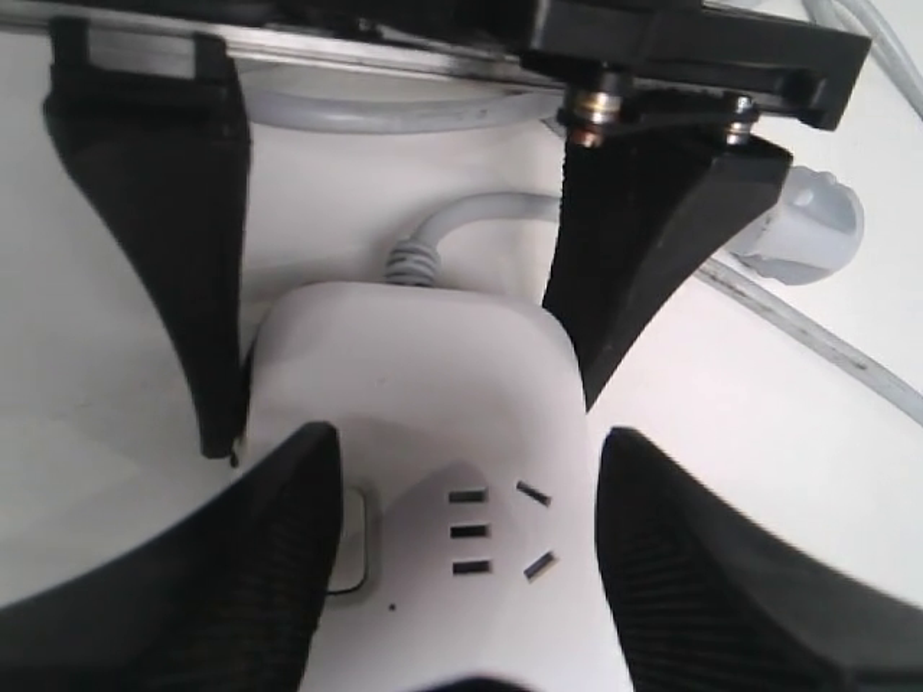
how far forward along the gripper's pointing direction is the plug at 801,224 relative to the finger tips 9.5 cm
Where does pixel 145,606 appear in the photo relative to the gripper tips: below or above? below
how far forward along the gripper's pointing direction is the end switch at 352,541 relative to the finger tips 0.6 cm
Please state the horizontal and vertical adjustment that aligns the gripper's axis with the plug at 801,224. right by 9.5 cm, up by 2.8 cm
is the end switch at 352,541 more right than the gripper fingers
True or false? false
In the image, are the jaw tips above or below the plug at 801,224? below
